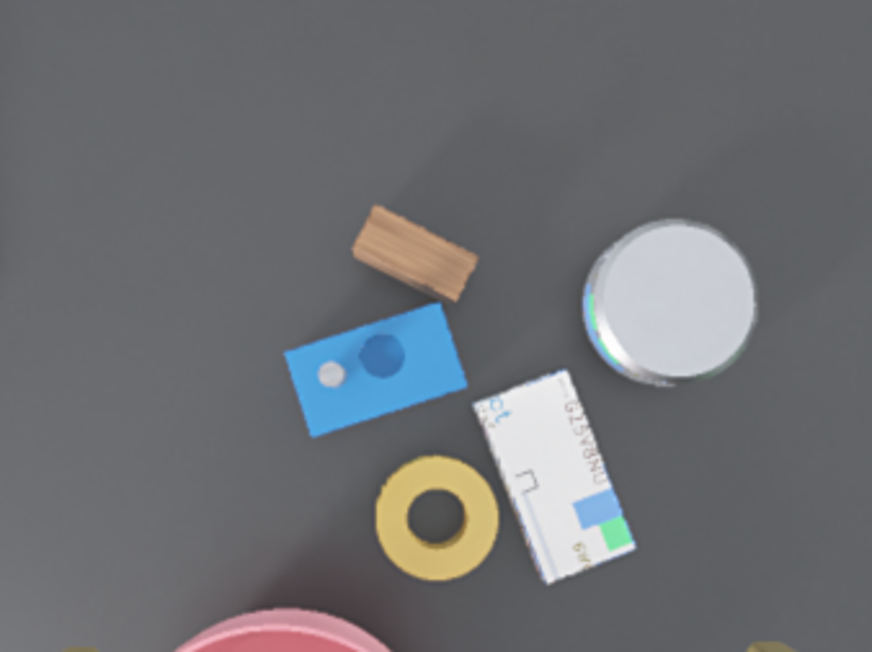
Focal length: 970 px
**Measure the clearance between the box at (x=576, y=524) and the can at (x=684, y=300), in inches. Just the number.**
0.9

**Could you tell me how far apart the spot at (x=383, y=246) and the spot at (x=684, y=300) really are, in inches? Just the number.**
6.1

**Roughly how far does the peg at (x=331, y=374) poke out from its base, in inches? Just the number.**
2.2

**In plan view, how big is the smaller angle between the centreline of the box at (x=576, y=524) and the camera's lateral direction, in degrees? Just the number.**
69

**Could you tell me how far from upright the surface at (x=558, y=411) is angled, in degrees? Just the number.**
90

